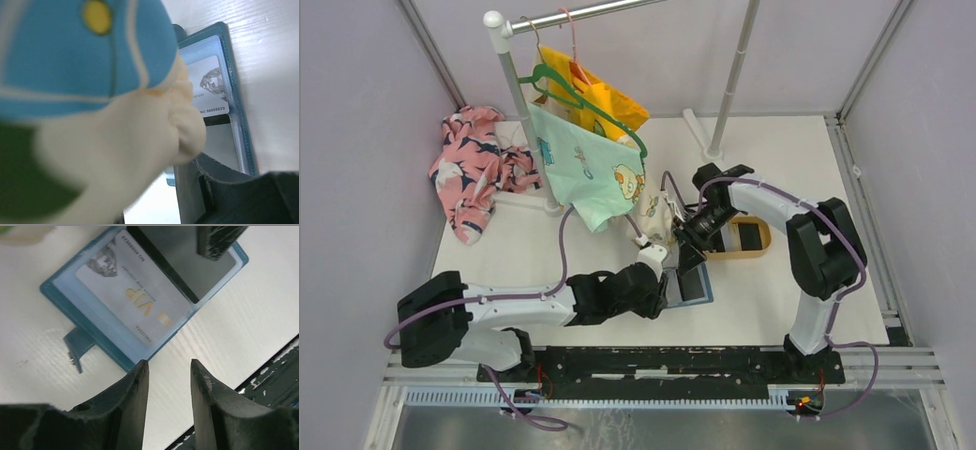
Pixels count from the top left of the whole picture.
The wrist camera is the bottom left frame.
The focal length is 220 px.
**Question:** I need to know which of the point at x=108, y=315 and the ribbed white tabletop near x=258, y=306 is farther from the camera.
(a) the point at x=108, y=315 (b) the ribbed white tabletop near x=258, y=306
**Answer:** b

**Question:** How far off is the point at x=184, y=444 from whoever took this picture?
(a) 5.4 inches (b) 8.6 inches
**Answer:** b

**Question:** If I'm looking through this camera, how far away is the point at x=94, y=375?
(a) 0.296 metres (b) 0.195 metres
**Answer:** b

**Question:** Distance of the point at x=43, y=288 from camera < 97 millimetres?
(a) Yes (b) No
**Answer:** b

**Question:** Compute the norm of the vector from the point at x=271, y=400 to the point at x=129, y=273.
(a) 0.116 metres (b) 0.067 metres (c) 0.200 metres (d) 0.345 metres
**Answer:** c

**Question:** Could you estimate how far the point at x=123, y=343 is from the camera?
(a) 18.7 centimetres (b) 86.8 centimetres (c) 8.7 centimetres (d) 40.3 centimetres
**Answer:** a

